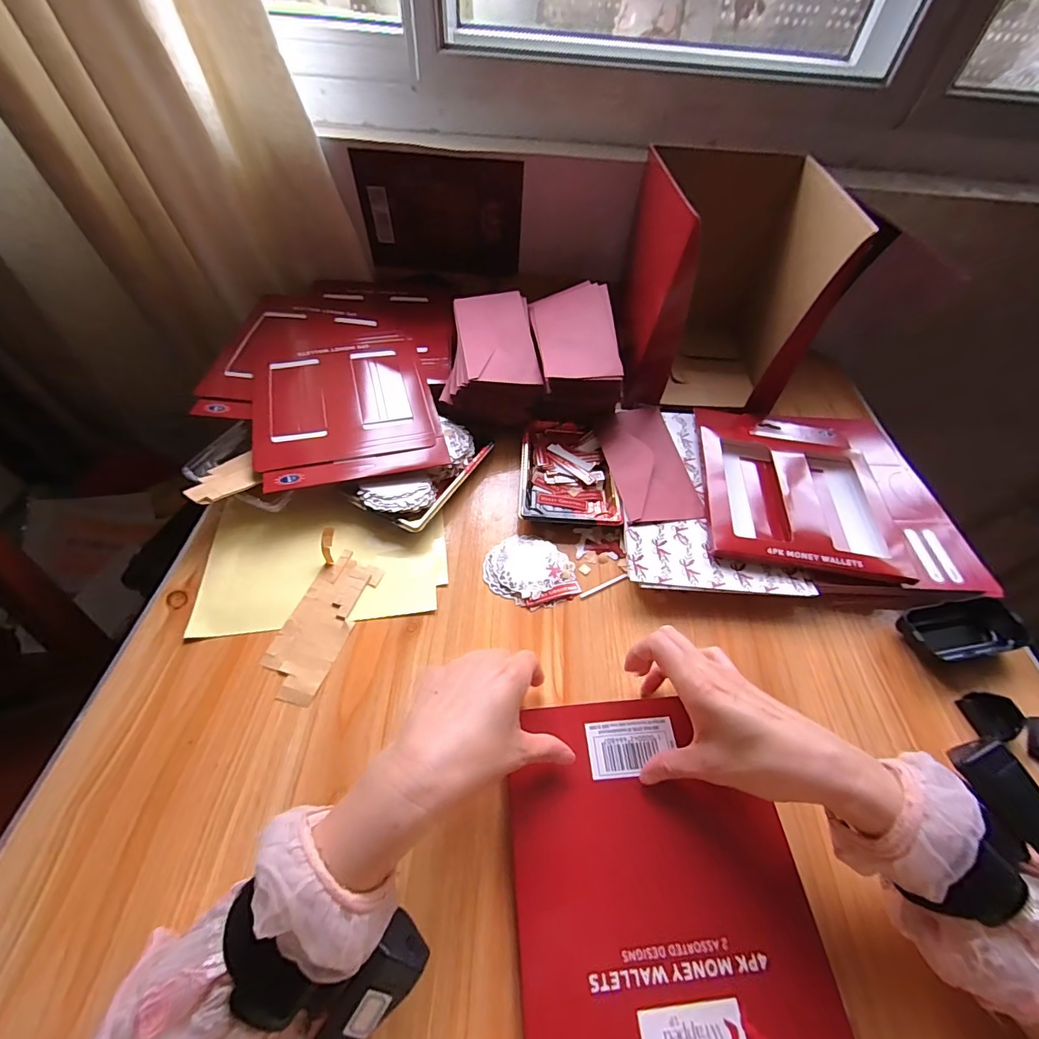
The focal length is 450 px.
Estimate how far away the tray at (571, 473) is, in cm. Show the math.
Opposite edges: (571, 422), (571, 523)
True size ≈ 12.0 cm
Size in pixels = 523 - 422 = 101 px
Distance from the camera = focal length × true size / size in pixels = 450 × 12.0 / 101 = 53.5 cm
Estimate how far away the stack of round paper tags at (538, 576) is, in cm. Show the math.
Opposite edges: (482, 573), (576, 573)
True size ≈ 9.6 cm
Size in pixels = 576 - 482 = 94 px
Distance from the camera = focal length × true size / size in pixels = 450 × 9.6 / 94 = 46.0 cm
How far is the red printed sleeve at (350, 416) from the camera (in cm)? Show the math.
Opposite edges: (252, 427), (433, 400)
True size ≈ 22.3 cm
Size in pixels = √((433 - 252)² + (427 - 400)²) = 183 px
Distance from the camera = focal length × true size / size in pixels = 450 × 22.3 / 183 = 54.8 cm
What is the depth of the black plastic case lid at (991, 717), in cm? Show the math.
Opposite edges: (963, 716), (1025, 716)
True size ≈ 5.3 cm
Size in pixels = 1025 - 963 = 62 px
Distance from the camera = focal length × true size / size in pixels = 450 × 5.3 / 62 = 38.5 cm
